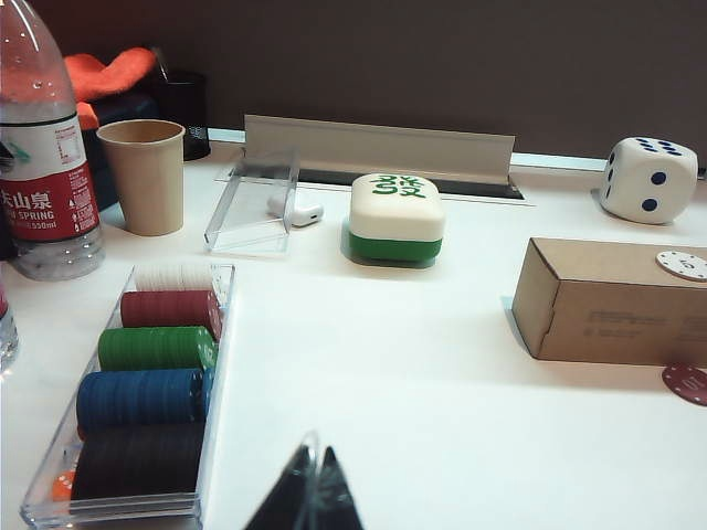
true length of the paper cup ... 10.9 cm
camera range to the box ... 34.0 cm
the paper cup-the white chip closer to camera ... the white chip
